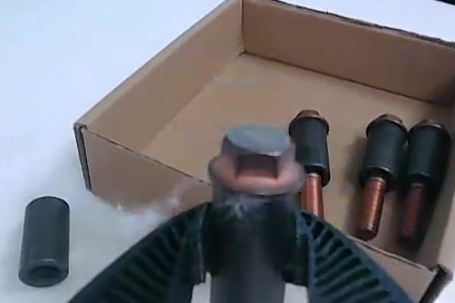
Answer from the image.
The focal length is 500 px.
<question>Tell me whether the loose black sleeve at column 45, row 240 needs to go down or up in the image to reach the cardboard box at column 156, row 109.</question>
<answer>Up</answer>
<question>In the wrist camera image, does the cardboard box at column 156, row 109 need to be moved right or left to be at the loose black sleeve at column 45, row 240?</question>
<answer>Left</answer>
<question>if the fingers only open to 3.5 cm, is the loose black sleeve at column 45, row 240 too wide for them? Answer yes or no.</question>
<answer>No</answer>
